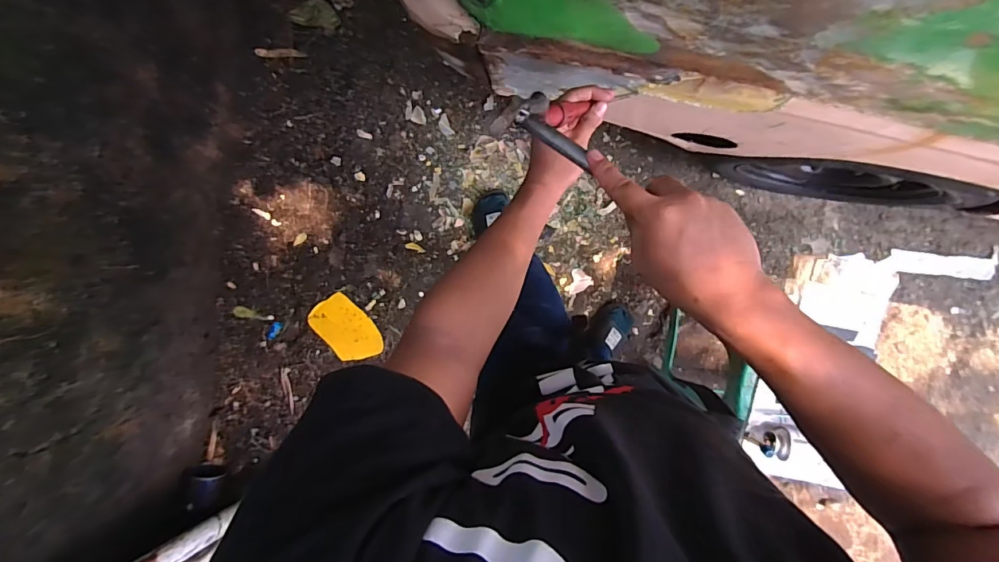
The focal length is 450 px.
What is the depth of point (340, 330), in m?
1.345
